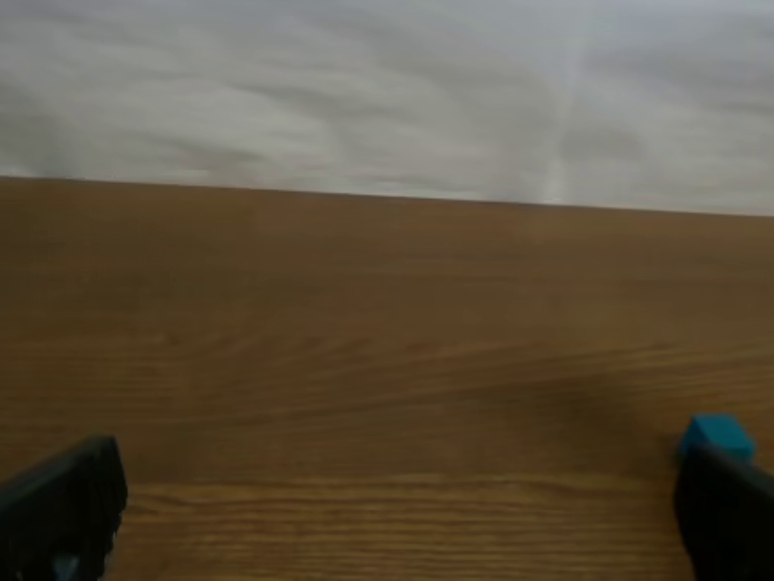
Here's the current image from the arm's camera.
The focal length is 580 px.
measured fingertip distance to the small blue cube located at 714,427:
0.31 meters
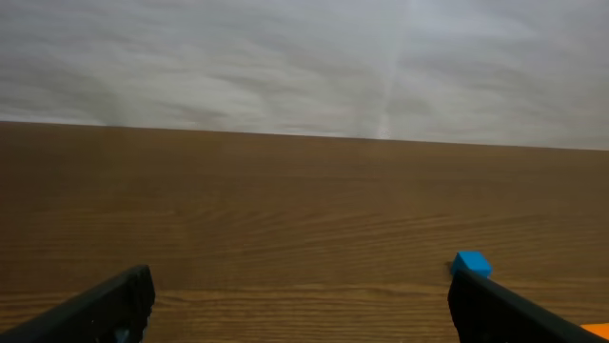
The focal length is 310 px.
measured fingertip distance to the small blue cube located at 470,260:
0.31 meters
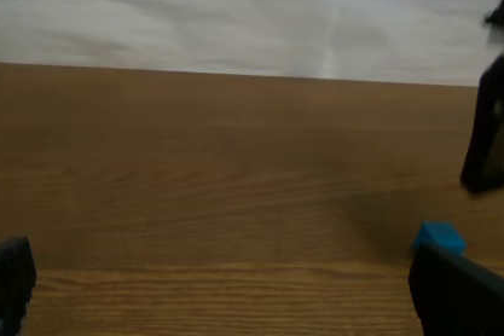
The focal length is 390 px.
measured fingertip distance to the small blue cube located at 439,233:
0.31 meters
